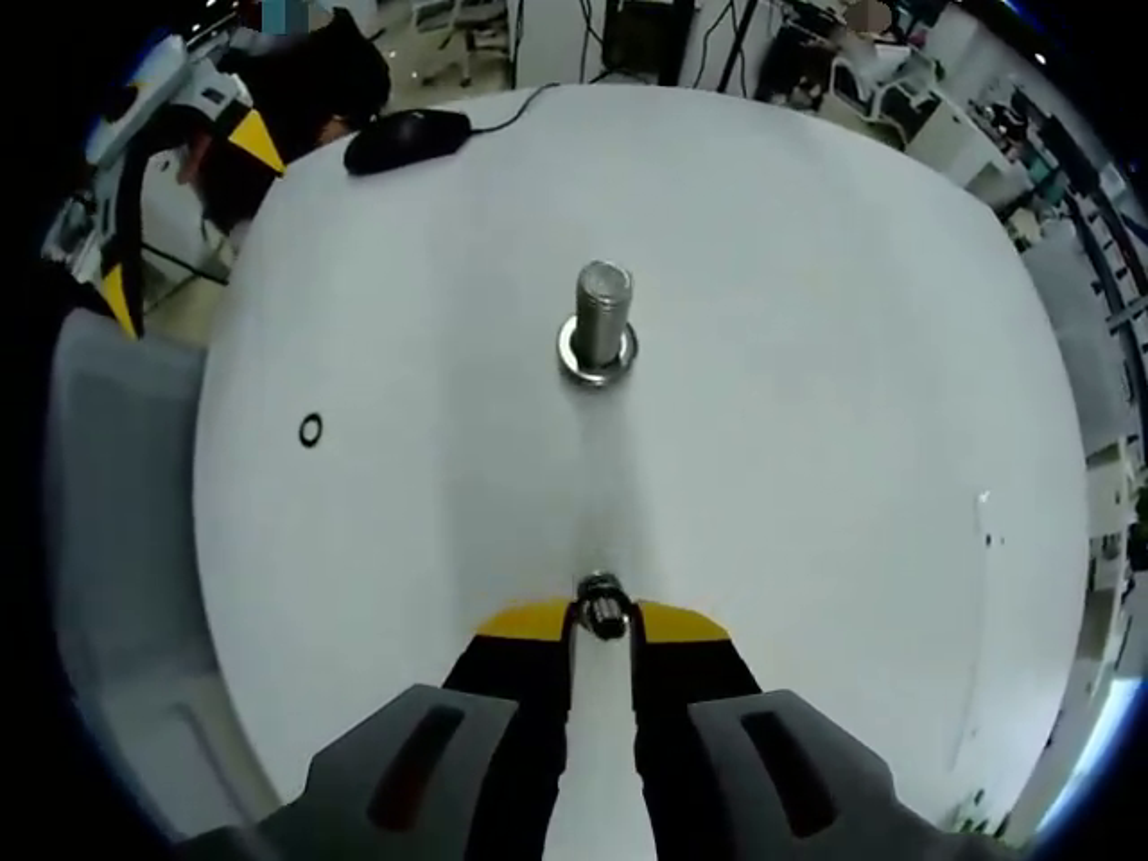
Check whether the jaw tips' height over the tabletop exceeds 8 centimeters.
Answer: nope
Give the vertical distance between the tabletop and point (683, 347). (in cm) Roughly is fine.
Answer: 0 centimeters
